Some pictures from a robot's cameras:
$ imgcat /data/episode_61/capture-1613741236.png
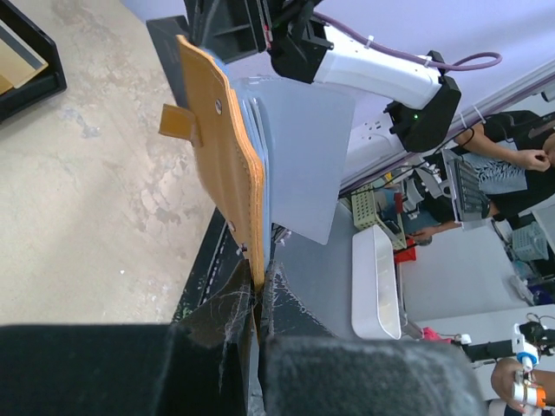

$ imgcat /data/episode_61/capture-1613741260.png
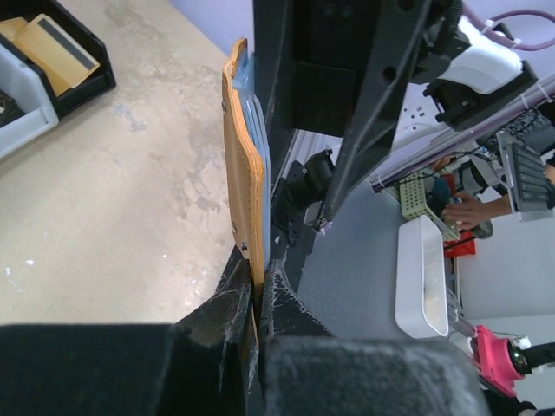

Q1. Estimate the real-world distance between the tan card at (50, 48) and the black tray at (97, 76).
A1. The Euclidean distance from the tan card at (50, 48) to the black tray at (97, 76) measures 2.6 inches.

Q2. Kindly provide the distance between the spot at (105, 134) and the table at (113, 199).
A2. The distance from the spot at (105, 134) to the table at (113, 199) is 4.4 inches.

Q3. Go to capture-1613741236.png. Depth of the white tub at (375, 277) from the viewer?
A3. The white tub at (375, 277) appears at a camera distance of 34.2 inches.

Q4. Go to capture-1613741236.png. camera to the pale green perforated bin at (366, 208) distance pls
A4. The depth of the pale green perforated bin at (366, 208) is 42.5 inches.

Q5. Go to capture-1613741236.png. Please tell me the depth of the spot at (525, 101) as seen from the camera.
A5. Relative to the camera, the spot at (525, 101) sits at a depth of 29.8 inches.

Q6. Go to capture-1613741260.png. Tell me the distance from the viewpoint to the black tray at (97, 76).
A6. Measured from the camera, the black tray at (97, 76) is 19.9 inches away.

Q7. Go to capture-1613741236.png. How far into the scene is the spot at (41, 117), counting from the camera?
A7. The depth of the spot at (41, 117) is 18.7 inches.

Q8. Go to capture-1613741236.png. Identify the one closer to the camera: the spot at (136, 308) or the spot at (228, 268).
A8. Of the spot at (136, 308) and the spot at (228, 268), the camera is closer to the spot at (136, 308).

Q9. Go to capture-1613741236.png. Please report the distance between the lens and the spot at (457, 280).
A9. The photo places the spot at (457, 280) at a depth of 107.8 inches.

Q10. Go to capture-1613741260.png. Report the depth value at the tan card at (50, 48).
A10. In camera coordinates, the tan card at (50, 48) has a depth of 18.7 inches.

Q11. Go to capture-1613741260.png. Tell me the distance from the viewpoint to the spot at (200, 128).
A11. Relative to the camera, the spot at (200, 128) sits at a depth of 25.9 inches.

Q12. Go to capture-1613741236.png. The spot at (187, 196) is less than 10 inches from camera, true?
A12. No.

